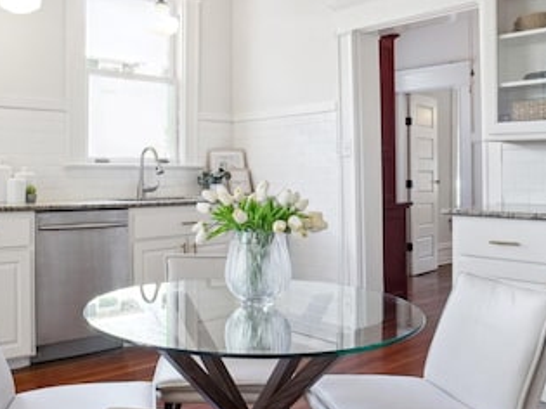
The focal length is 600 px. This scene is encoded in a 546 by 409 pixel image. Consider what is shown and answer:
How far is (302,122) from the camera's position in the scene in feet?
15.1

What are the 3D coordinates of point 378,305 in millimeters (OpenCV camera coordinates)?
(329, 320, 2013)

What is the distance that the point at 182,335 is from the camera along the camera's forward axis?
1.58m

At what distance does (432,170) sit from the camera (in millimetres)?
7102

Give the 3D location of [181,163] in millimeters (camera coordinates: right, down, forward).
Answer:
(-752, -333, 4799)

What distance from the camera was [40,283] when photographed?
3414 millimetres

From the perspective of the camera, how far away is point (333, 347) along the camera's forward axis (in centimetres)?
151

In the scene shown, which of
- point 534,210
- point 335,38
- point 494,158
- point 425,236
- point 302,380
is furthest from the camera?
point 425,236

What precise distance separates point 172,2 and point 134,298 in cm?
335

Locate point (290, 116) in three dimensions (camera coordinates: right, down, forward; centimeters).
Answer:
(12, -69, 468)

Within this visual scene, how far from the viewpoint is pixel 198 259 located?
2.61 metres

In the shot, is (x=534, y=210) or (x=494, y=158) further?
(x=494, y=158)

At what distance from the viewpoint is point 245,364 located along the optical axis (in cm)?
217

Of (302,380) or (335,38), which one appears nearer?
(302,380)

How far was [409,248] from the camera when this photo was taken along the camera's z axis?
22.0ft

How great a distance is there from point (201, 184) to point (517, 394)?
11.2ft

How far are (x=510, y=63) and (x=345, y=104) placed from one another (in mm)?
1238

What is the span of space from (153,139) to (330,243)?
5.21ft

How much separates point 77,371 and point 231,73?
2834mm

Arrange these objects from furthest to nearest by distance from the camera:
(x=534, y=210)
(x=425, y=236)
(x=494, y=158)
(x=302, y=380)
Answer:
(x=425, y=236) → (x=494, y=158) → (x=534, y=210) → (x=302, y=380)

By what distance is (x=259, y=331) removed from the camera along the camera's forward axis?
64.7 inches

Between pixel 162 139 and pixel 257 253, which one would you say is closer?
pixel 257 253

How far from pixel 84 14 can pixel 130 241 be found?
1697mm
